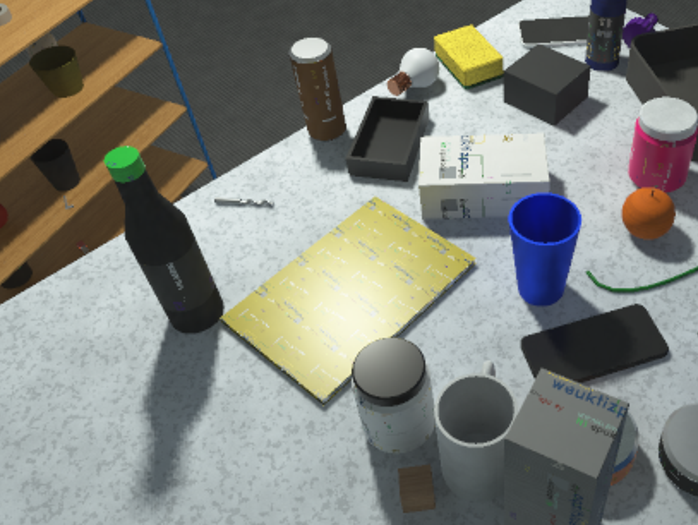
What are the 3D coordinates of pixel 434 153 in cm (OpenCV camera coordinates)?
(10.5, -13.4, 94.4)

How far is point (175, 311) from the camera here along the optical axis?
863mm

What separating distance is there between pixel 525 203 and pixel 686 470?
0.308 meters

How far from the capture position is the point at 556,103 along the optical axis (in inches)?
39.57

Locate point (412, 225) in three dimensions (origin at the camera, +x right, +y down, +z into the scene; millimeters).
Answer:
(77, -45, 937)

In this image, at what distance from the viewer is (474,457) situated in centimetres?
64.4

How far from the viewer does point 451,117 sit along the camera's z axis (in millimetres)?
1075

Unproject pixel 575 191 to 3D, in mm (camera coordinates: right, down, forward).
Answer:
(285, -90, 948)

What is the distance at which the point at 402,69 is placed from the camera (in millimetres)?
1094

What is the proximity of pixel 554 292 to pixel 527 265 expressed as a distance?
2.31 inches

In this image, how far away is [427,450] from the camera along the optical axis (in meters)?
0.753

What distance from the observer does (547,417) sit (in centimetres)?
52.6

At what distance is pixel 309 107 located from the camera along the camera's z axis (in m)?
1.032

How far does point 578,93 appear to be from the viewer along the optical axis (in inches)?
40.86
